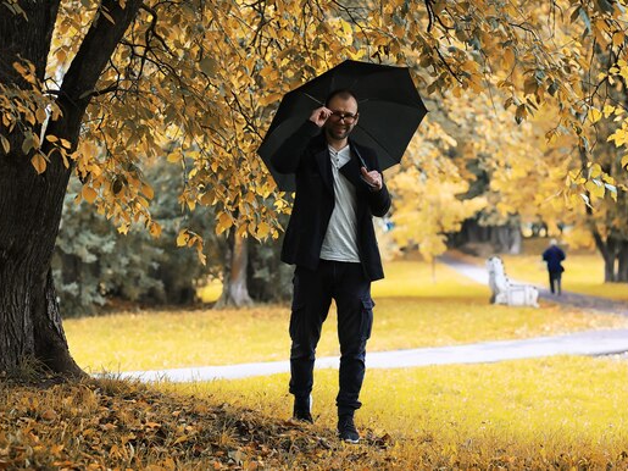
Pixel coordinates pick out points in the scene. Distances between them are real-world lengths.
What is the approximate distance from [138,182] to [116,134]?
94 centimetres

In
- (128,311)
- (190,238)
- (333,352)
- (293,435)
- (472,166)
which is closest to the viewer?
(293,435)

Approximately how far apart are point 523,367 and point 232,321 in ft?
29.7

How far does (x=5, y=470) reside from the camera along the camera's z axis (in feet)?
13.2

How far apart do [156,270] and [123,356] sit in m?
10.1

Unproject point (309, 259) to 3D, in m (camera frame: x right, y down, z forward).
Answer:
(-0.03, 0.14, 5.24)

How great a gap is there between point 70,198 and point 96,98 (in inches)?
534

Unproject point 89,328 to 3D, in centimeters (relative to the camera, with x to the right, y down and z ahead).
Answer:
(-474, 197, 1853)

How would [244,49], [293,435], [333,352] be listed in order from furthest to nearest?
[333,352] > [244,49] > [293,435]

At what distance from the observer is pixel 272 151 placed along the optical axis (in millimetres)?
5866

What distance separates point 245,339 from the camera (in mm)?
16761

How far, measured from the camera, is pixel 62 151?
16.7 ft

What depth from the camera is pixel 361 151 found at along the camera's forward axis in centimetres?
557

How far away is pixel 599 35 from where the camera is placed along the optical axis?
4697mm

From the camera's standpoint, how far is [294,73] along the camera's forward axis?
7046mm

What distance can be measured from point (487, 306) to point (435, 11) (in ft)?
61.6

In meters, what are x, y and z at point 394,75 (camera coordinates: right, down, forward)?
(0.54, -1.08, 5.89)

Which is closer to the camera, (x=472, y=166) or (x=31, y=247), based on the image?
(x=31, y=247)

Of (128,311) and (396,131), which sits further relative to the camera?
(128,311)

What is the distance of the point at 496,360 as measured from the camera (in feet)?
42.8

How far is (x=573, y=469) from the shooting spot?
486cm

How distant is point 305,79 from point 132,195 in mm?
1650

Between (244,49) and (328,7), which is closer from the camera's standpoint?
(328,7)
